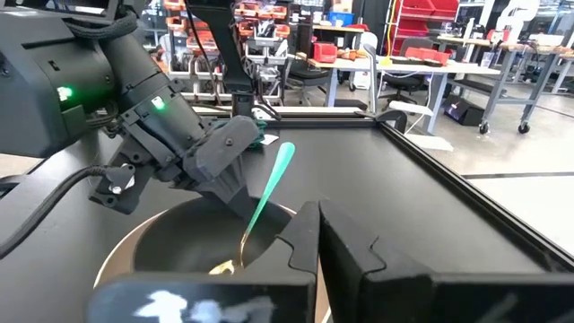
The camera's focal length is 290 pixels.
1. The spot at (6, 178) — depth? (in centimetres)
45.2 centimetres
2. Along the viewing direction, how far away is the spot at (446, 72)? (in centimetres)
251.4 centimetres
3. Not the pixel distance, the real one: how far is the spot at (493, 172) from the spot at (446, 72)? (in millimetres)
950 millimetres
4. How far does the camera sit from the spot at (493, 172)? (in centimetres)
238.8 centimetres
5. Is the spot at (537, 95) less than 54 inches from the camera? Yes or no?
no
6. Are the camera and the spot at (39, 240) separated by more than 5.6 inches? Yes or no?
yes
